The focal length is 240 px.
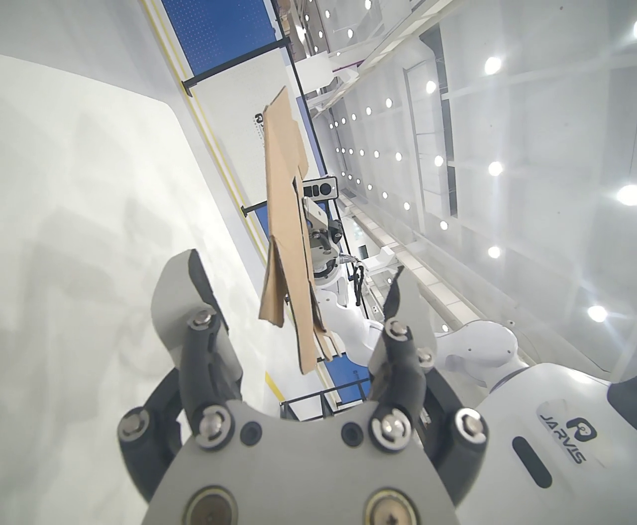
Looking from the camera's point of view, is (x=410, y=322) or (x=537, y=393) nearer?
(x=410, y=322)

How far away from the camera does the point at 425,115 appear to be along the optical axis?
14.771 ft

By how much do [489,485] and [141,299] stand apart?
53.5cm

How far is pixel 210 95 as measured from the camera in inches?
94.88

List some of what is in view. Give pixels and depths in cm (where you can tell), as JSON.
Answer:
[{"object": "carton", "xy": [285, 223]}, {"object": "tabletop", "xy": [74, 174], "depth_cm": 21.4}]

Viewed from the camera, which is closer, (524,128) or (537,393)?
(537,393)

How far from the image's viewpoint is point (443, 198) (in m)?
4.81

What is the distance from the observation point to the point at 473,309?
4.76 metres

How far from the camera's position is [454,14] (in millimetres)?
3219

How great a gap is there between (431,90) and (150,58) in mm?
4543

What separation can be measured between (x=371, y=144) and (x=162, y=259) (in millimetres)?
7159

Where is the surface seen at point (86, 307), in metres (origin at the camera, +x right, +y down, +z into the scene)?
(-0.184, 0.035, 0.192)

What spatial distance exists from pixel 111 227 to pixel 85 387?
0.516ft

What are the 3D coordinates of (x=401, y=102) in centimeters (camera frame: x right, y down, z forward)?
(207.7, -351.7, 492.3)

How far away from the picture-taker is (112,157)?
0.893ft

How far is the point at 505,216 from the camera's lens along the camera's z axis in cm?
359.0

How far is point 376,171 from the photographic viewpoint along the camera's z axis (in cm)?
653.4

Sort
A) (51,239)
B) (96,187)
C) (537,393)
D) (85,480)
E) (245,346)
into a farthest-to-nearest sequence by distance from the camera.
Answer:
(245,346) → (537,393) → (96,187) → (51,239) → (85,480)
